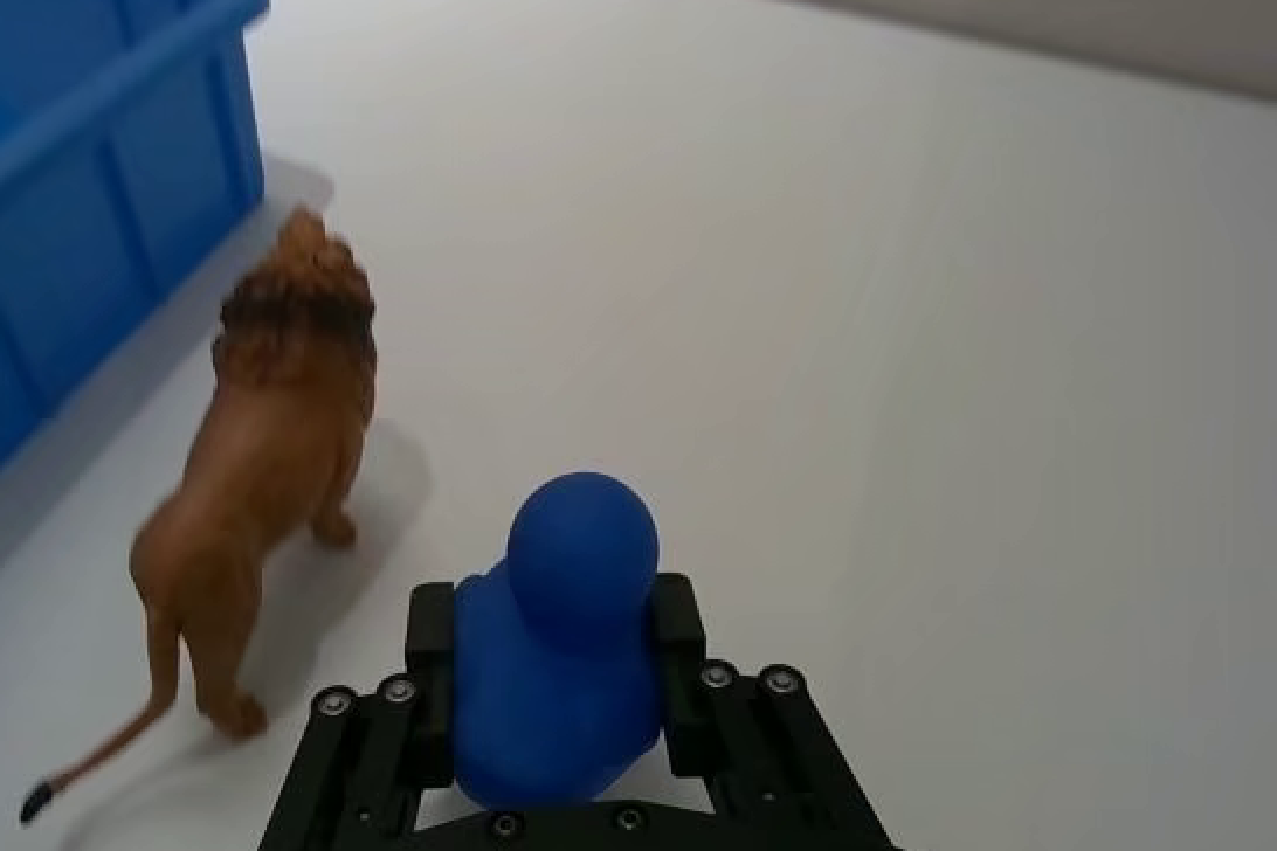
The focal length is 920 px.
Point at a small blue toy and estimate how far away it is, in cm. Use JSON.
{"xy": [557, 686], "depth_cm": 15.0}
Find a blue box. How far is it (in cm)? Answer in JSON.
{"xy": [22, 136], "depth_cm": 20.1}
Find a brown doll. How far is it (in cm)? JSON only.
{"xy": [277, 452], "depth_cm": 17.3}
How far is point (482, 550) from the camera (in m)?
0.22
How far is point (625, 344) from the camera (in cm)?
26.9
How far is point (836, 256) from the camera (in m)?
0.30
